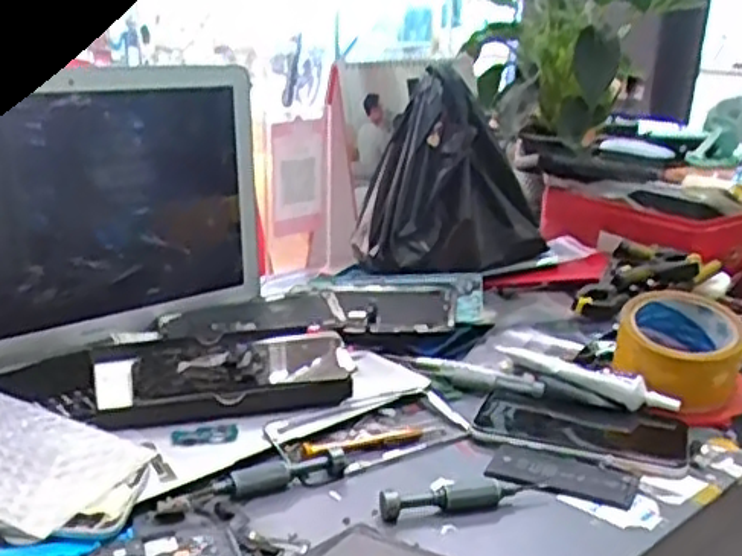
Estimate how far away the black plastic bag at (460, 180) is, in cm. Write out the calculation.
Opposite edges: (447, 63), (447, 272)
Physical span ≈ 21.1 cm
Span in pixels = 272 − 63 = 209 px
Focal length ≈ 850 px
Depth = focal length × physical span / span in pixels = 850 × 21.1 / 209 = 85.8 cm
